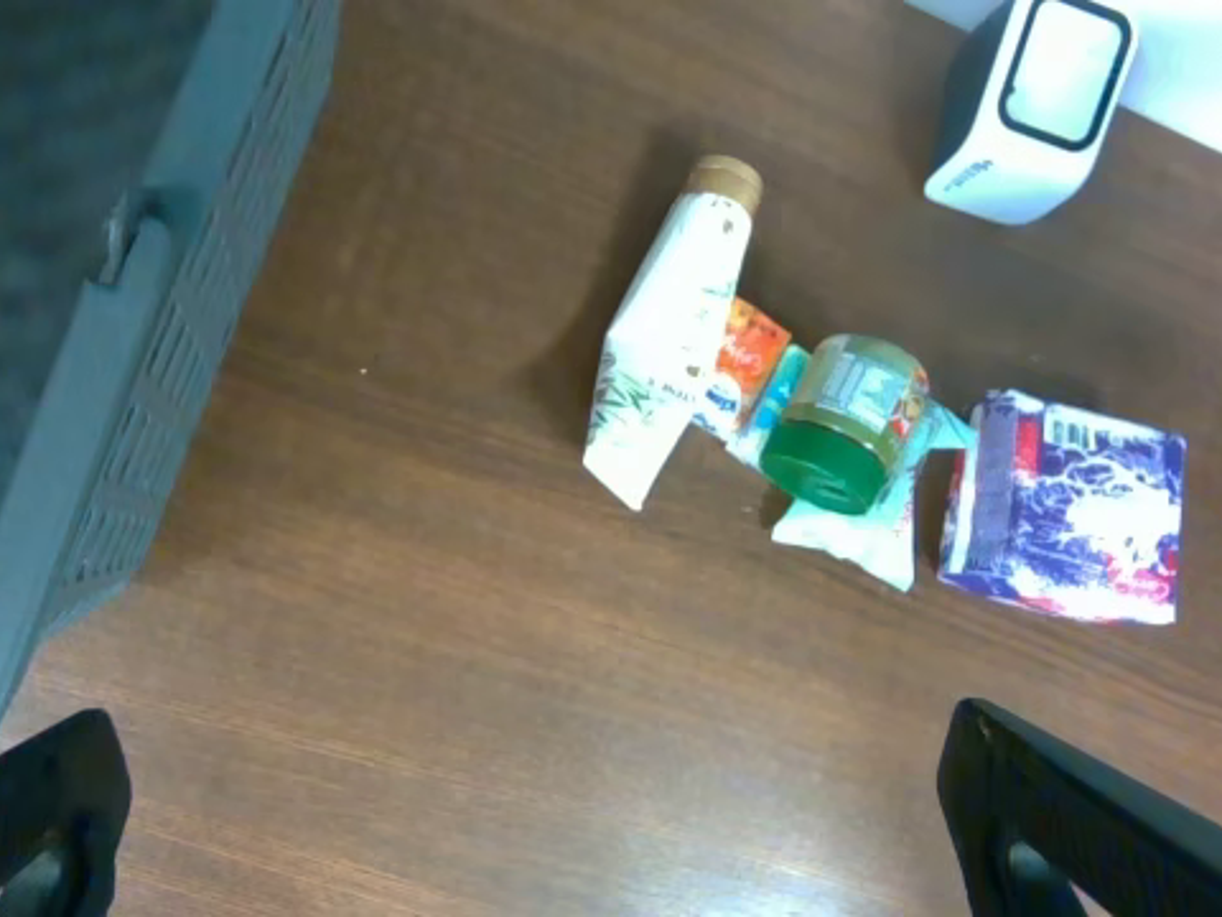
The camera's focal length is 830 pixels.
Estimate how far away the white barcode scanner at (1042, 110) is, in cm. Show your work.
Real span ≈ 10.6 cm
Opposite edges: (947, 77), (1103, 131)
Span in the image = √((1103 − 947)² + (131 − 77)²) = 165 px
Depth = focal length × real span ÷ span in the image = 830 × 10.6 ÷ 165 = 53.3 cm
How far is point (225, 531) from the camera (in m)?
0.444
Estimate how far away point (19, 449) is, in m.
0.402
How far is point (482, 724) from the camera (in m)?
0.460
